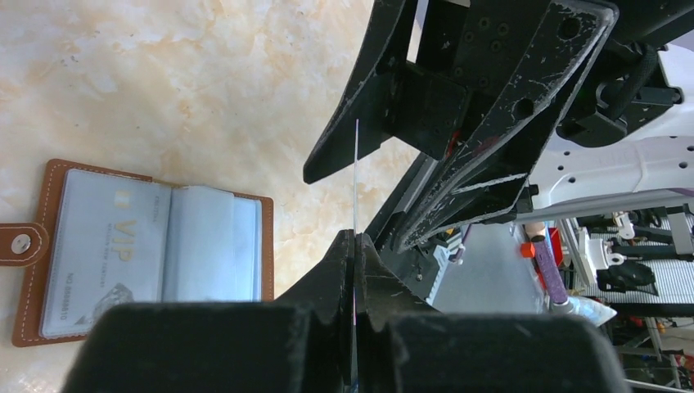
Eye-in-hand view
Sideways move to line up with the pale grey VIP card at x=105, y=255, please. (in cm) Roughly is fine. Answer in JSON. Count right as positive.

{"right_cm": -15}

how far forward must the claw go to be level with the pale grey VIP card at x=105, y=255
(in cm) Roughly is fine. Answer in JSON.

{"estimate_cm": 3}

